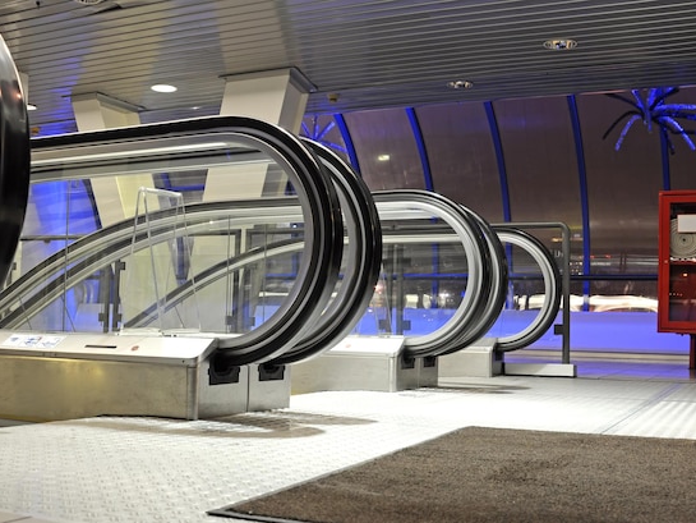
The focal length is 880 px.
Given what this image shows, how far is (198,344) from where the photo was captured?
4.52m

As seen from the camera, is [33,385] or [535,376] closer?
[33,385]

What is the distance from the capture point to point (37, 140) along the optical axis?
531 centimetres

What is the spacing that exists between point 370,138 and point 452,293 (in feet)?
42.3

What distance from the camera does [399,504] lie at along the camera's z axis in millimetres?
2388

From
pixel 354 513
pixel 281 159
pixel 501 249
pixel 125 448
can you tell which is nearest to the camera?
pixel 354 513

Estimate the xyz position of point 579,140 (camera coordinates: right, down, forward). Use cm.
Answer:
(472, -248, 1786)

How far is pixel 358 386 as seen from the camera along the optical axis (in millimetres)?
6543

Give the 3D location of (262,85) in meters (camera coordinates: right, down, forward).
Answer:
(-1.05, -2.17, 10.78)

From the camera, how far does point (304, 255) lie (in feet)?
14.9

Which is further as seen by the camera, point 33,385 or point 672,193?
point 672,193

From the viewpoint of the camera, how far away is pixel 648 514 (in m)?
2.33

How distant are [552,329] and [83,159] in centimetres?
563

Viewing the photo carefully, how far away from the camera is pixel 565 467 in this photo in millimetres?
3073

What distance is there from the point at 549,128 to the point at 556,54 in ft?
30.3

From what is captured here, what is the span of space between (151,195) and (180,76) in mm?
6482

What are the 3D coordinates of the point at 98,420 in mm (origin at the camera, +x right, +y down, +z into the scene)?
(-1221, 777, 4305)

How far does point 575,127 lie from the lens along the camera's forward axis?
697 inches

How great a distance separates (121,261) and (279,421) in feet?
4.72

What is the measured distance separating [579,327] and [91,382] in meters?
12.6

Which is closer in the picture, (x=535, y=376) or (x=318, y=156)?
(x=318, y=156)

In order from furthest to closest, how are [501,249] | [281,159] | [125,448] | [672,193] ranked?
1. [672,193]
2. [501,249]
3. [281,159]
4. [125,448]

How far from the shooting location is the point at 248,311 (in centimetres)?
504
